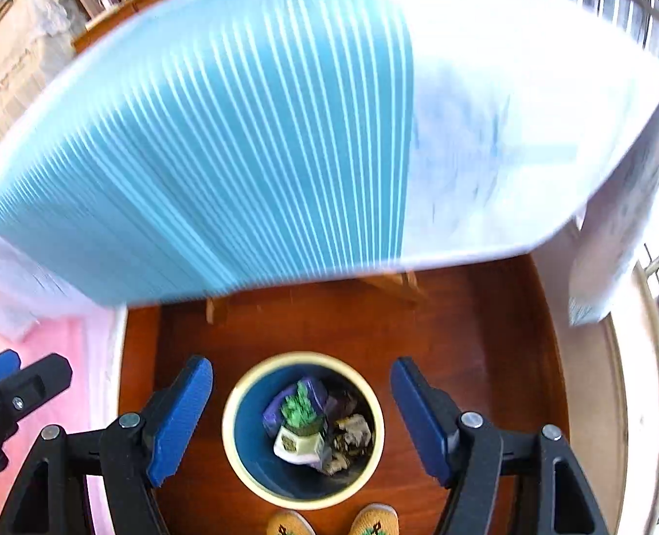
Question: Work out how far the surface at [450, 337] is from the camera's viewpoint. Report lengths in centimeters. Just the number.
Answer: 65.3

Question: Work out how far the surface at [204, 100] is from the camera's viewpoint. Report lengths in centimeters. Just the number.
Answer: 8.1

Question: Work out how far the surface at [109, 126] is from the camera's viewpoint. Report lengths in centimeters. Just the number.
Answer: 8.0

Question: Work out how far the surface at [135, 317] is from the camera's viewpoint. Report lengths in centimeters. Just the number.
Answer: 52.9

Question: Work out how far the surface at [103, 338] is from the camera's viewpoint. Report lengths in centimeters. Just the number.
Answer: 40.7

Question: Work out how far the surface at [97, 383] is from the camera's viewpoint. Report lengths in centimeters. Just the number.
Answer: 36.7

